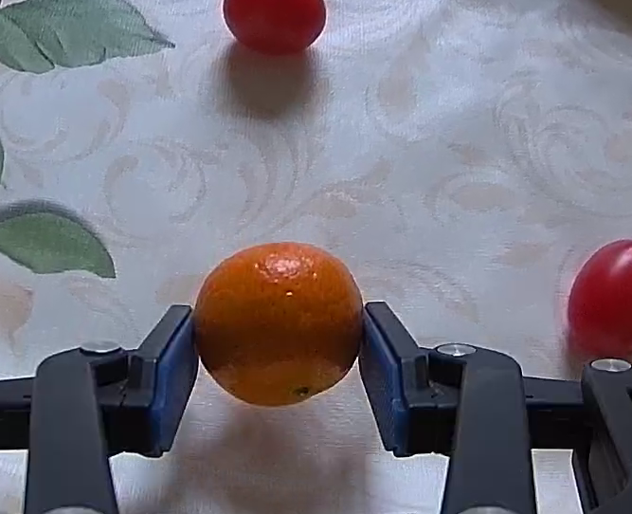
<question>Need depth of the surface at column 349, row 458 from the camera. [m]</question>
<answer>0.164m</answer>
<question>Need depth of the surface at column 354, row 35 from the camera. [m]</question>
<answer>0.229m</answer>
<question>Need depth of the surface at column 496, row 294 from the camera. [m]</question>
<answer>0.189m</answer>
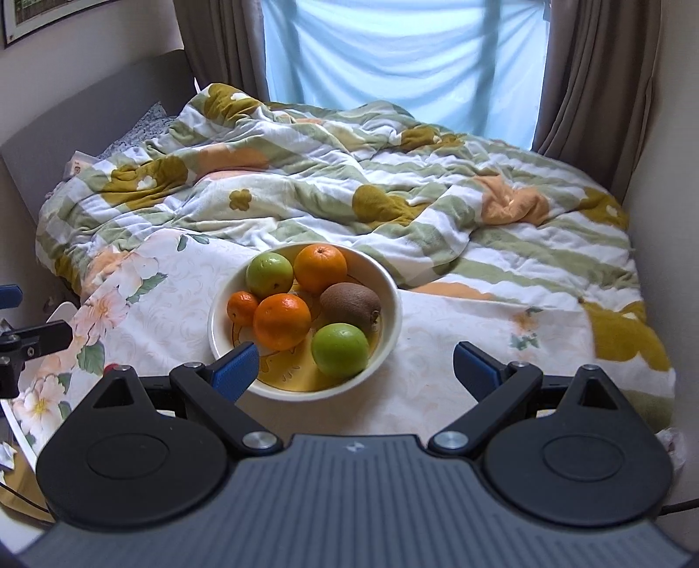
<question>Need depth of the surface at column 104, row 185 from the camera. [m]</question>
<answer>0.795m</answer>
<question>Need depth of the surface at column 122, row 168 from the camera. [m]</question>
<answer>0.854m</answer>
<question>Need depth of the surface at column 332, row 22 from the camera. [m]</question>
<answer>1.150m</answer>
